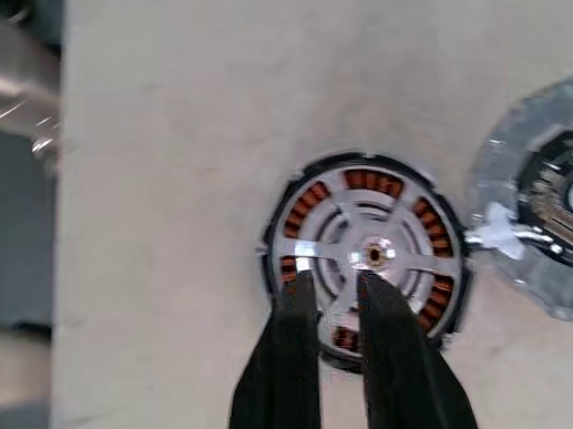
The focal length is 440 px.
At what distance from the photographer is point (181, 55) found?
0.209 metres

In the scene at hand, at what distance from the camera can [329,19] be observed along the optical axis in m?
0.232

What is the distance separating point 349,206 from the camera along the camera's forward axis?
177 millimetres

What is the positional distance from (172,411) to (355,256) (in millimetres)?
93

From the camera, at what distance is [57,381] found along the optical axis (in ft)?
0.540

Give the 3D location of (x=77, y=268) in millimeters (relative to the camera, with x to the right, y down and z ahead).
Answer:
(-85, 22, 177)

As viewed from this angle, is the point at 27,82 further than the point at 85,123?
Yes

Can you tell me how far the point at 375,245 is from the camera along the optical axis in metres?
0.173

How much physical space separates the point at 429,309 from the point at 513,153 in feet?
0.219

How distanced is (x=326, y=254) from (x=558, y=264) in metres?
0.082

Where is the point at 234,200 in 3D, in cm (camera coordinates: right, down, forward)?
(-2.3, -0.6, 19.2)

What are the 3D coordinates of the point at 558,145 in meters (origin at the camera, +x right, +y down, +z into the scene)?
(0.096, -0.024, 0.153)

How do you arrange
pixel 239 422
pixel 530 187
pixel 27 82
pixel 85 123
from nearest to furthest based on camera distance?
pixel 239 422 < pixel 530 187 < pixel 85 123 < pixel 27 82

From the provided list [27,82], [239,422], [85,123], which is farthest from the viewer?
[27,82]

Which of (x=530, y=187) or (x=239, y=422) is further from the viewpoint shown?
(x=530, y=187)

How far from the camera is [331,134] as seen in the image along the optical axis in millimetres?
211

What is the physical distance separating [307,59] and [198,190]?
8.9cm

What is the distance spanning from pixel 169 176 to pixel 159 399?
0.299ft

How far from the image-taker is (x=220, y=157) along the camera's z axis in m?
0.197

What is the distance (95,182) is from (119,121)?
0.030m

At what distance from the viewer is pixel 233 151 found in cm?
19.9

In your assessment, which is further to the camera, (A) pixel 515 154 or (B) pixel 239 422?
(A) pixel 515 154

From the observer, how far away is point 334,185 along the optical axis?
0.588ft
